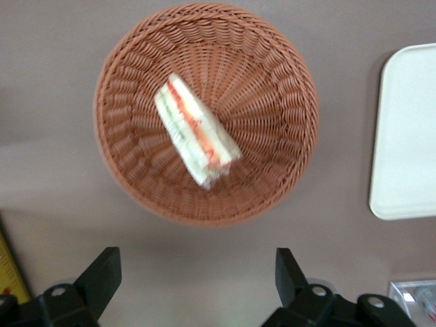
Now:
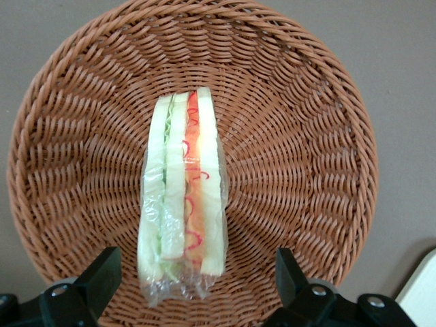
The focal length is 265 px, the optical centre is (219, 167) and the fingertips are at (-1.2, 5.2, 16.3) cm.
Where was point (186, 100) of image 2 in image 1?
[168, 88]
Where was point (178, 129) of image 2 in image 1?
[173, 107]
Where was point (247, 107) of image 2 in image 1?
[202, 65]
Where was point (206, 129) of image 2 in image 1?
[186, 97]
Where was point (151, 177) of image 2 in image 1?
[176, 139]
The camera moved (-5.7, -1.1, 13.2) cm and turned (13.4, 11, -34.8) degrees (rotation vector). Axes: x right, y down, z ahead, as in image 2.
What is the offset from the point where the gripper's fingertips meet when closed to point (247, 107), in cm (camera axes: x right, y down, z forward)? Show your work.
Match in image 1: (202, 65)
Lens distortion: small
Corrected for the turn = (202, 65) rotated by (-13.4, -11, 34.8) degrees = (196, 121)
Parallax in x = 196 - 247 = -51 px
Pixels from centre = 196 - 219 = -23 px
Depth = (focal length · move right - pixels from centre · move ahead) / parallax = (265 · (-5.7) - (-23) · 13.2) / (-51) = (-1510.5 - (-303.6)) / (-51) = -1206.9 / (-51) = 23.7 cm
Right of the camera = (x - centre x) · depth / focal length = (247 - 219) · 23.7 / 265 = 2.5 cm
Down from the camera = (y - centre y) · depth / focal length = (107 - 167) · 23.7 / 265 = -5.4 cm
Offset = (right, down, depth) - fingertips = (2.5, -5.4, 23.7) - (-1.2, 5.2, 16.3) = (3.7, -10.6, 7.4) cm
Between the fingers? no
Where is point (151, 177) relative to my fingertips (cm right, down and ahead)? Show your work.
Match in image 1: (176, 139)
Lens distortion: small
Corrected for the turn = (176, 139) rotated by (-13.4, -11, 34.8) degrees = (131, 162)
Parallax in x = 131 - 151 = -20 px
Pixels from centre = 131 - 219 = -88 px
Depth = (focal length · move right - pixels from centre · move ahead) / parallax = (265 · (-5.7) - (-88) · 13.2) / (-20) = (-1510.5 - (-1161.6)) / (-20) = -348.9 / (-20) = 17.4 cm
Right of the camera = (x - centre x) · depth / focal length = (151 - 219) · 17.4 / 265 = -4.5 cm
Down from the camera = (y - centre y) · depth / focal length = (177 - 167) · 17.4 / 265 = 0.7 cm
Offset = (right, down, depth) - fingertips = (-4.5, 0.7, 17.4) - (-1.2, 5.2, 16.3) = (-3.3, -4.5, 1.1) cm
Between the fingers? no
